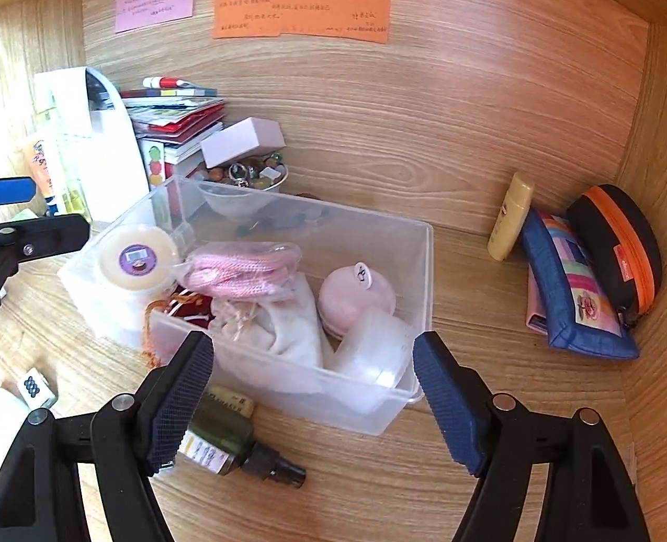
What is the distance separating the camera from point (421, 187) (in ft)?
1.217

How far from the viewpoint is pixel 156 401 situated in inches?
2.71

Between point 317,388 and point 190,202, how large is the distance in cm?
23.9

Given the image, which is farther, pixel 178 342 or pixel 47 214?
pixel 47 214

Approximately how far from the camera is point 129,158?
27.9cm

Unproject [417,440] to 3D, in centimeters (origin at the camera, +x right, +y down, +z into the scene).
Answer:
(5.9, 11.7, 19.6)

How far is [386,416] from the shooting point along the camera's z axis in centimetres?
17.1

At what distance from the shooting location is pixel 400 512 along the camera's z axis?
157 millimetres

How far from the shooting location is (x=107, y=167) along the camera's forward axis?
29.6cm

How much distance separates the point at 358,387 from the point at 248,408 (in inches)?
3.50

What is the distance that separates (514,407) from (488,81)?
331mm

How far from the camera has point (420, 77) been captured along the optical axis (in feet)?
0.950

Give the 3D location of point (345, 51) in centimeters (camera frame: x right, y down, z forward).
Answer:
(1.6, -23.4, 28.8)

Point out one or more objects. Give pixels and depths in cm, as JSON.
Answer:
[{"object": "dark green spray bottle", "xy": [233, 437], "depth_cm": 15.4}, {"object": "orange paper note", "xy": [301, 13], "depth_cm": 26.6}]

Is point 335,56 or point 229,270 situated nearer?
point 229,270

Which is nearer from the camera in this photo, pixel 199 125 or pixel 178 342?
pixel 178 342

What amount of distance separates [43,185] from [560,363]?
0.671 meters

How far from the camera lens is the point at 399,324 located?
0.191 m
